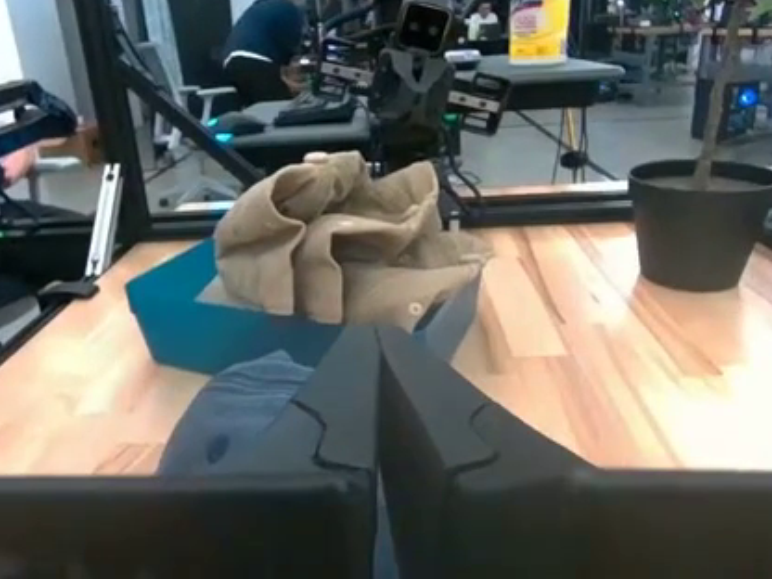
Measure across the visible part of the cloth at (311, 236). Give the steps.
Actual span ≈ 20.7 cm
Edges: (216, 229), (488, 249)
Span in pixels = √((488 − 216)² + (249 − 229)²) = 273 px
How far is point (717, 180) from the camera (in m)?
0.566
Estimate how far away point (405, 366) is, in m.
0.085
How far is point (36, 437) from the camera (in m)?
0.419
